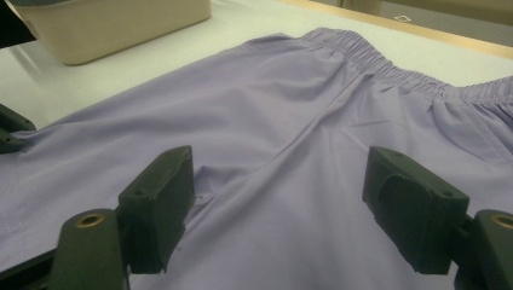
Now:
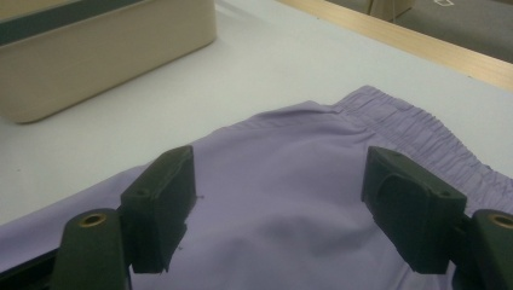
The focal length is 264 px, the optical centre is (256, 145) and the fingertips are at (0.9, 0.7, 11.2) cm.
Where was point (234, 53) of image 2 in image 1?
[225, 24]
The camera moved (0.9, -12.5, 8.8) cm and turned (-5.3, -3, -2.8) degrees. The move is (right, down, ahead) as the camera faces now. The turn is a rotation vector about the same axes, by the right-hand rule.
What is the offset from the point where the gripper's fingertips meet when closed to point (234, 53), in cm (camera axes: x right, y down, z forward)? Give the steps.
Same point in image 1: (225, 24)
Lens distortion: small
Without the rotation = (225, 24) rotated by (5.3, 3, 2.8) degrees = (245, -7)
Disparity in y = -7 - 53 = -60 px
Pixels from centre = -7 - 145 = -152 px
Depth = (focal length * move down - pixels from centre * move ahead) / disparity = (264 * (-12.5) - (-152) * 8.8) / (-60) = (-3300 - (-1337.6)) / (-60) = -1962.4 / (-60) = 32.7 cm
Right of the camera = (x - centre x) * depth / focal length = (234 - 256) * 32.7 / 264 = -2.7 cm
Down from the camera = (y - centre y) * depth / focal length = (53 - 145) * 32.7 / 264 = -11.4 cm
From the fingertips = (right, down, depth) - fingertips = (-2.7, -11.4, 32.7) - (0.9, 0.7, 11.2) = (-3.6, -12.1, 21.5) cm
Is that point where the fingertips would close? no
